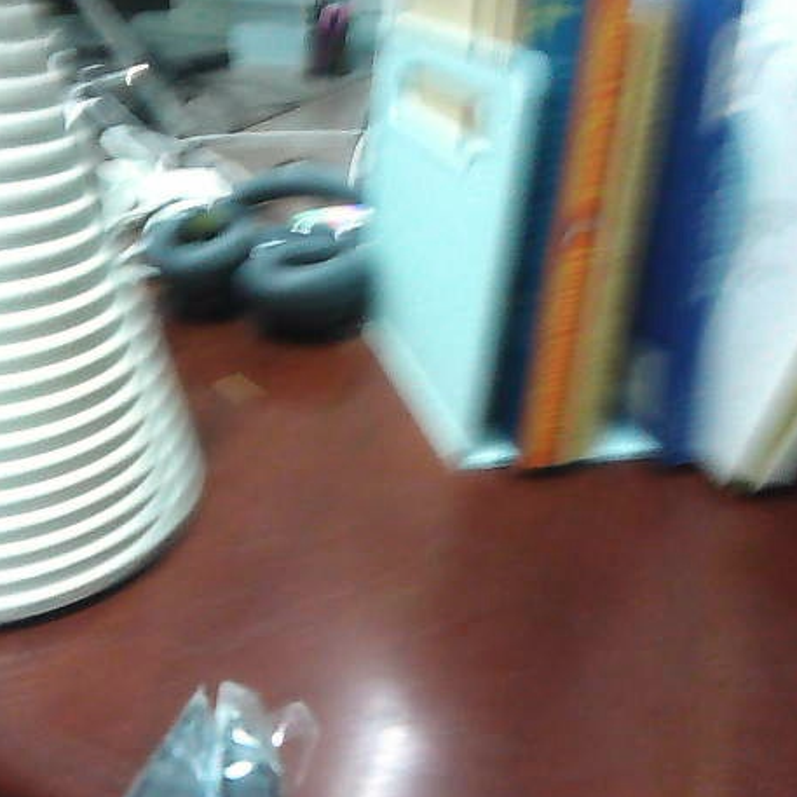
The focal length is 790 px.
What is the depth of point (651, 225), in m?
0.335
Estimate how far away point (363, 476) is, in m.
0.375
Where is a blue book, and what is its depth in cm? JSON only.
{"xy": [688, 225], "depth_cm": 32.7}
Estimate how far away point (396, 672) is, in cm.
26.9
